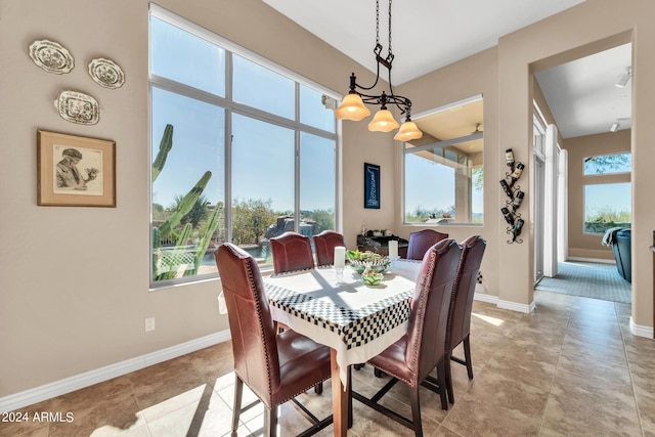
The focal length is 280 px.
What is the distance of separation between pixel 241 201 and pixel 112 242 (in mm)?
1226

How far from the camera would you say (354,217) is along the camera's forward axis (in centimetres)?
438

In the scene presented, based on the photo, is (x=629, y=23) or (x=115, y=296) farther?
(x=629, y=23)

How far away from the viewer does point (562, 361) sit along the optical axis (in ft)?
7.73

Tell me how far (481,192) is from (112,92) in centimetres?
446

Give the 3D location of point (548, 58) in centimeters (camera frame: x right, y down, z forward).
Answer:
(270, -195, 337)

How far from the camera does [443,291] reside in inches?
61.6

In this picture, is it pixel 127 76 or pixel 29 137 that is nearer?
pixel 29 137

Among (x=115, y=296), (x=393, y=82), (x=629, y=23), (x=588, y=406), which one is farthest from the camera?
(x=393, y=82)

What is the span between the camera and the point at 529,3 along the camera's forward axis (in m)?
3.12

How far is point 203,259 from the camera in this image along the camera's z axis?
280 centimetres

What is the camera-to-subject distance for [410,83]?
4867mm

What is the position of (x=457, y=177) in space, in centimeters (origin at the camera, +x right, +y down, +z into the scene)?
(210, -66, 444)

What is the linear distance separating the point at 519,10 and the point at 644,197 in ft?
8.08

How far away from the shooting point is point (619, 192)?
7129mm

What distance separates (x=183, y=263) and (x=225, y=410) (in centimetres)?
140

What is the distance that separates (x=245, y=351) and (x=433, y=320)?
1.02m

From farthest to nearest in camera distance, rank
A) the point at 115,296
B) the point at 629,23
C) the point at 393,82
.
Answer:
1. the point at 393,82
2. the point at 629,23
3. the point at 115,296

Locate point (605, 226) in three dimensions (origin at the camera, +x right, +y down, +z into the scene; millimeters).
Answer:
(7428, 219, 7363)

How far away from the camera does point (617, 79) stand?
452 cm

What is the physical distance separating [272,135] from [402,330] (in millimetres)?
2701

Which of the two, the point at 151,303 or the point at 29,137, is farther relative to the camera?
the point at 151,303

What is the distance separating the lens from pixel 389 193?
505 cm
